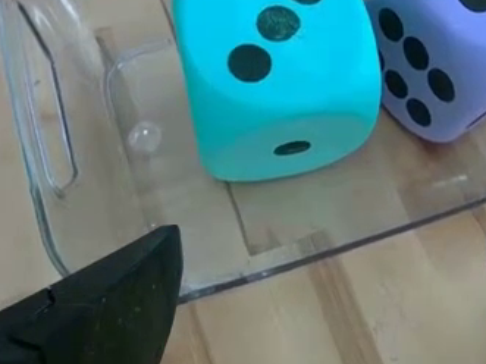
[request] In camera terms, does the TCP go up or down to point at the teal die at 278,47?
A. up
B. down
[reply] A. up
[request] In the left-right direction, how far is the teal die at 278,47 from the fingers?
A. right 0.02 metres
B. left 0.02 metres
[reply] B. left 0.02 metres
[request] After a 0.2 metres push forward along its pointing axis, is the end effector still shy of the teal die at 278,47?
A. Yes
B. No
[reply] B. No
